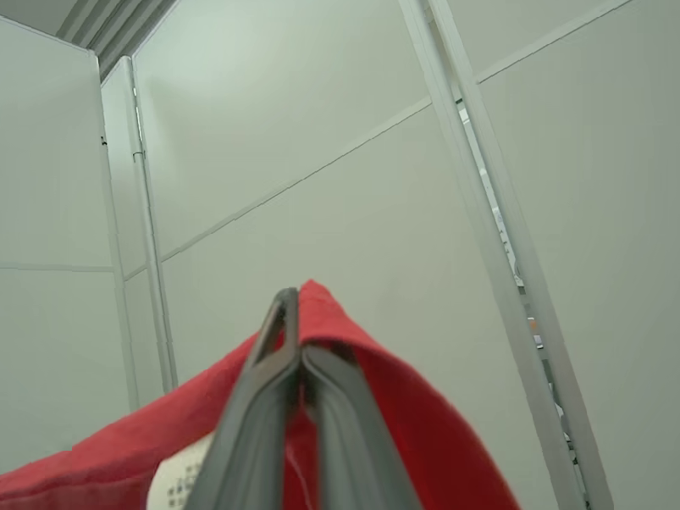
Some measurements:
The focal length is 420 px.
In this image, the depth of the spot at pixel [0, 438] is roughly 682 millimetres.
The camera's distance to the spot at pixel [74, 307] is greater than its distance to the spot at pixel [31, 439] by 138 millimetres.
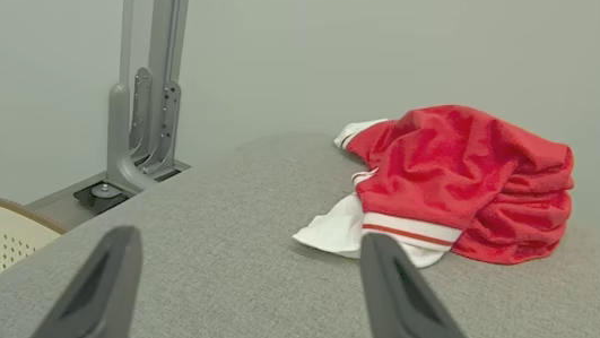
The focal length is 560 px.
In this image, the depth of the spot at pixel [537, 49] is roughly 786 millimetres.
The camera's distance to the spot at pixel [156, 0] is greater than its distance to the spot at pixel [155, 328] by 652 millimetres.
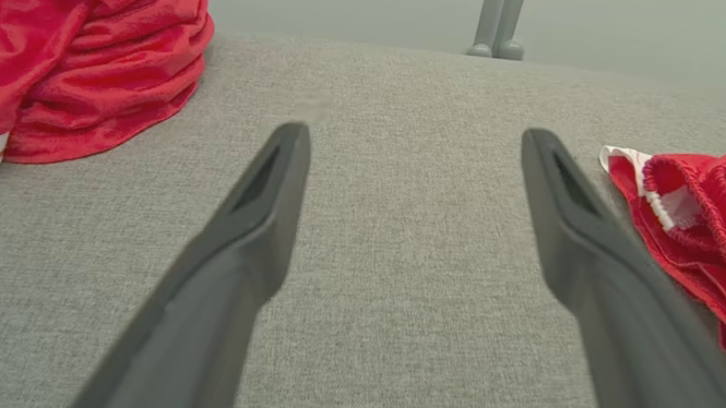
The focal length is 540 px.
In this image, the depth of the spot at pixel [23, 243] is roughly 236 millimetres.
The camera's distance to the shirt at [27, 35] is greater than its distance to the spot at pixel [628, 275] by 198 millimetres.
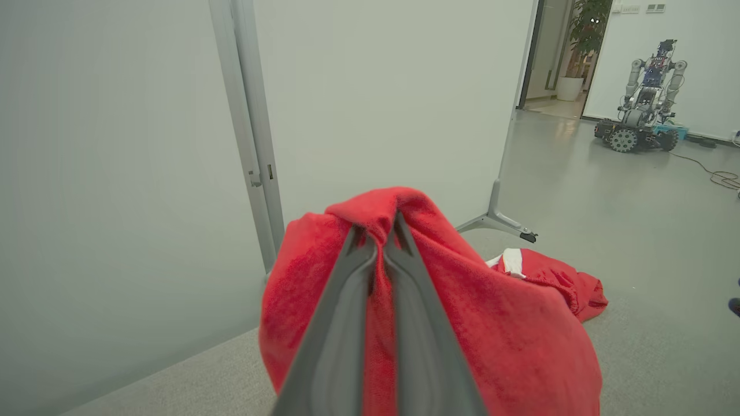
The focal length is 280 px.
In this image, the depth of the partition post at [249, 115] is roughly 541 millimetres.
The camera's distance to the spot at pixel [539, 113] is greater than its distance to the spot at pixel [613, 132] by 1439 millimetres.
